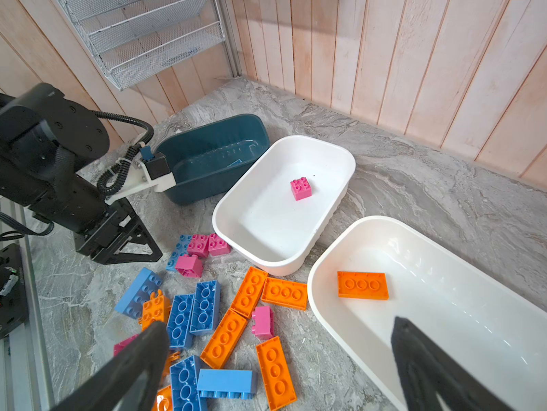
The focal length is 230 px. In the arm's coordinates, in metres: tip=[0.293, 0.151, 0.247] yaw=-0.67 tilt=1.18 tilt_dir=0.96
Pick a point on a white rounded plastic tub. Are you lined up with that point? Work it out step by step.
White rounded plastic tub: pixel (506, 341)
Where the gripper would land if lowered straight down: (305, 383)
Gap right in the picture ≈ 0.231 m
Gap up in the picture ≈ 0.031 m
Picture right, in the arm's axes = (cos(yaw), sin(yaw)) = (cos(-0.67), sin(-0.67)) = (0.784, -0.621)
Picture up, in the arm's axes = (-sin(yaw), cos(yaw)) = (0.621, 0.784)
Move = gap right × picture right + gap up × picture up = 0.231 × (0.784, -0.621) + 0.031 × (0.621, 0.784) = (0.200, -0.119) m
New position = tip + move = (0.293, 0.151) + (0.200, -0.119) = (0.493, 0.032) m
Distance to move = √(0.200² + (-0.119)²) = 0.233 m
Lined up (within 0.02 m)? 0.233 ≥ 0.02, so no
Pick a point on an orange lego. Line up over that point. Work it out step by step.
Orange lego: pixel (278, 384)
Where the gripper would land if lowered straight down: (305, 383)
Gap right in the picture ≈ -0.031 m
Gap up in the picture ≈ 0.000 m
Picture right, in the arm's axes = (cos(yaw), sin(yaw)) = (cos(-0.67), sin(-0.67)) = (0.784, -0.621)
Picture up, in the arm's axes = (-sin(yaw), cos(yaw)) = (0.621, 0.784)
Move = gap right × picture right + gap up × picture up = -0.031 × (0.784, -0.621) + 0.000 × (0.621, 0.784) = (-0.024, 0.019) m
New position = tip + move = (0.293, 0.151) + (-0.024, 0.019) = (0.269, 0.170) m
Distance to move = √((-0.024)² + 0.019²) = 0.031 m
Already lined up (within 0.02 m)? 0.031 ≥ 0.02, so no
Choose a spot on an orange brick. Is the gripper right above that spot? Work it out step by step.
Orange brick: pixel (285, 293)
Where the gripper would land if lowered straight down: (305, 383)
Gap right in the picture ≈ -0.020 m
Gap up in the picture ≈ 0.098 m
Picture right, in the arm's axes = (cos(yaw), sin(yaw)) = (cos(-0.67), sin(-0.67)) = (0.784, -0.621)
Picture up, in the arm's axes = (-sin(yaw), cos(yaw)) = (0.621, 0.784)
Move = gap right × picture right + gap up × picture up = -0.020 × (0.784, -0.621) + 0.098 × (0.621, 0.784) = (0.045, 0.089) m
New position = tip + move = (0.293, 0.151) + (0.045, 0.089) = (0.338, 0.240) m
Distance to move = √(0.045² + 0.089²) = 0.100 m
Lined up (within 0.02 m)? 0.100 ≥ 0.02, so no
